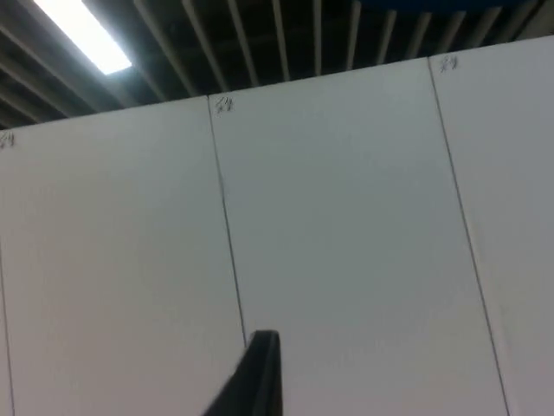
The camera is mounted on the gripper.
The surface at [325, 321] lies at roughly eighty-seven centimetres from the camera.
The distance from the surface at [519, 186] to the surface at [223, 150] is fifty centimetres.
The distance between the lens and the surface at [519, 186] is eighty-nine centimetres.
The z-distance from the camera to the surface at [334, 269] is eighty-nine centimetres.
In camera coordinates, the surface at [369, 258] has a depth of eighty-nine centimetres.
